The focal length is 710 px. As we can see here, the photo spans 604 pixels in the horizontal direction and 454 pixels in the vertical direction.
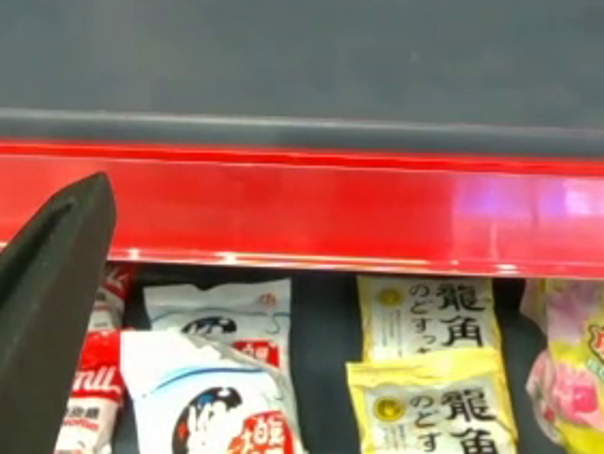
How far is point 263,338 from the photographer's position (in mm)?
532

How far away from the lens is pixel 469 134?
19.2cm

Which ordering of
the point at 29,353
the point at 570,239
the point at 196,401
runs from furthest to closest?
the point at 196,401 → the point at 570,239 → the point at 29,353

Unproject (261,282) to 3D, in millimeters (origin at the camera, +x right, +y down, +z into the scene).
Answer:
(-32, 47, 586)

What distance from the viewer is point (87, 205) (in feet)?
0.39

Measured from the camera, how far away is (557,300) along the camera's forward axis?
0.43 metres

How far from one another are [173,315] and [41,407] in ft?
1.51

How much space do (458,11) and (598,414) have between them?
31.0cm

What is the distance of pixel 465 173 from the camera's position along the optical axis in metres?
0.19

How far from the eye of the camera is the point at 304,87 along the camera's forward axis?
0.689 feet

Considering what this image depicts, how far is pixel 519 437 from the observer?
49.3cm

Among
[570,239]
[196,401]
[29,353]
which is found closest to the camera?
[29,353]

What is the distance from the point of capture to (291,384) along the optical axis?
20.33 inches

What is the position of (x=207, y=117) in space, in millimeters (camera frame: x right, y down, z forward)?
(-26, -31, 199)

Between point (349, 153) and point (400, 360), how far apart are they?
0.35 metres

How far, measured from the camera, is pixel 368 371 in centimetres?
51.3

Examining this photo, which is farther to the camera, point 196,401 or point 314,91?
point 196,401

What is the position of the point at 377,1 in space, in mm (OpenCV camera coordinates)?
(27, -80, 248)

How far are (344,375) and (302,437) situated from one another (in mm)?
58

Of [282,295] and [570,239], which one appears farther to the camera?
[282,295]

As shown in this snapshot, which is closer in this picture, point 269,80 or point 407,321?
point 269,80

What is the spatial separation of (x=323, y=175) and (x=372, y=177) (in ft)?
0.04

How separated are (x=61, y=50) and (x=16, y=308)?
0.505 feet
